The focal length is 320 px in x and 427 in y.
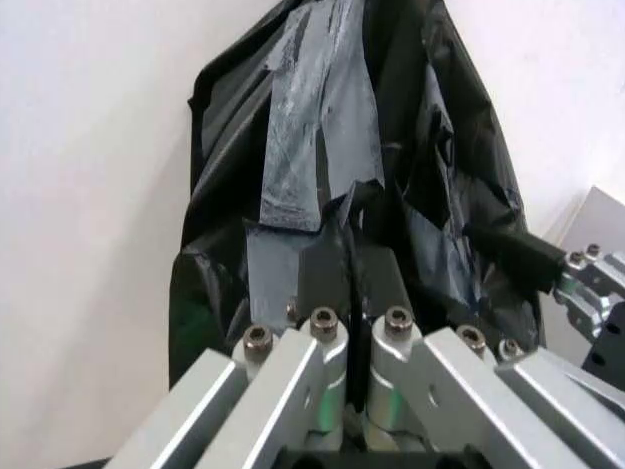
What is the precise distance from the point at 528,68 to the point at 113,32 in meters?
0.47

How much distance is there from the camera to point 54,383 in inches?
15.12

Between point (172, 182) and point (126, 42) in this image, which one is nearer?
point (126, 42)

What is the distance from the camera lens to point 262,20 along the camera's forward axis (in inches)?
11.29

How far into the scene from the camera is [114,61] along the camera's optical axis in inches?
10.69

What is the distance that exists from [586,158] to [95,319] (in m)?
0.75

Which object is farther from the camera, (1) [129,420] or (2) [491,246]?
(1) [129,420]

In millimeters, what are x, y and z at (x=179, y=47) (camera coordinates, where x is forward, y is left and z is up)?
(283, 116, 123)

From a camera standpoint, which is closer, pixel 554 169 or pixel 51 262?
pixel 51 262

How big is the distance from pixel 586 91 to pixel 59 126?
657mm

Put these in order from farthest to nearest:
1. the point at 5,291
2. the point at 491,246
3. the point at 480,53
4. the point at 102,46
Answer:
the point at 480,53 > the point at 5,291 > the point at 102,46 > the point at 491,246

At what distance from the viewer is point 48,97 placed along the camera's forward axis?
26.7cm

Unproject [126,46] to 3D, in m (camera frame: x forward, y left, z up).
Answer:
(0.270, 0.156, 0.118)

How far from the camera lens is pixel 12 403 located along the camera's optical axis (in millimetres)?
378

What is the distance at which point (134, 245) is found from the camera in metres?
0.34

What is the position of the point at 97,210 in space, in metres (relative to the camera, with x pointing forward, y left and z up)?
(0.317, 0.212, 0.018)

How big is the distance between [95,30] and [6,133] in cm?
10.1

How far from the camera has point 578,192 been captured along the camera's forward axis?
568 mm

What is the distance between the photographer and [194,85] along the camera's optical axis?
0.976 feet

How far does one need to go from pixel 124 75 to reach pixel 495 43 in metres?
0.40

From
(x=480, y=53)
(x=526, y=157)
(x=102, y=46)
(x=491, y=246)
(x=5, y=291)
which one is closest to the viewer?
(x=491, y=246)

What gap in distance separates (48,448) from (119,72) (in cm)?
39.6

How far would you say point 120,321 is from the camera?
0.38 meters
